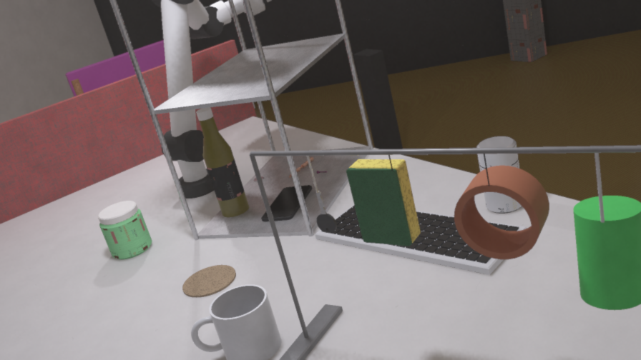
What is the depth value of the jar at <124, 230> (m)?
1.37 metres

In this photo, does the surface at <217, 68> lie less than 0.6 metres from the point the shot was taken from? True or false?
false

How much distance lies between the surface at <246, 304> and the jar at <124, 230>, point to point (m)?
0.45 metres

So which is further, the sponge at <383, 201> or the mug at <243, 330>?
the mug

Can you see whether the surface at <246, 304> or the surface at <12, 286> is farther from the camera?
the surface at <12, 286>

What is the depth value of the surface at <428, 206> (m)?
1.29 metres

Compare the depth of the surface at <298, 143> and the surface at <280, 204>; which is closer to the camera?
the surface at <280, 204>

